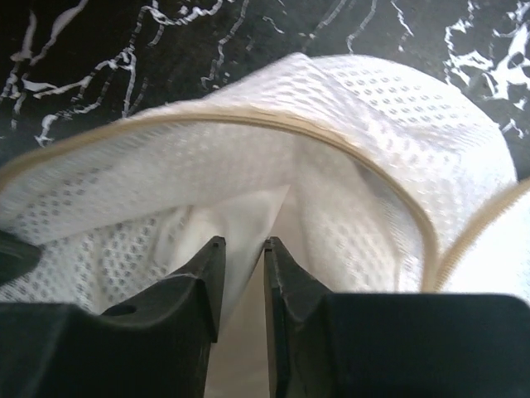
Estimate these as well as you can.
If the camera were rotated 180 degrees about its viewing axis, would the tan zipper strip at (496,209) appear to the right of the gripper?
1: no
2: yes
Answer:
1
Splitting the image down the middle, would the left piece hold more or less of the tan zipper strip at (496,209) than the right piece?
1: more
2: less
Answer:
2
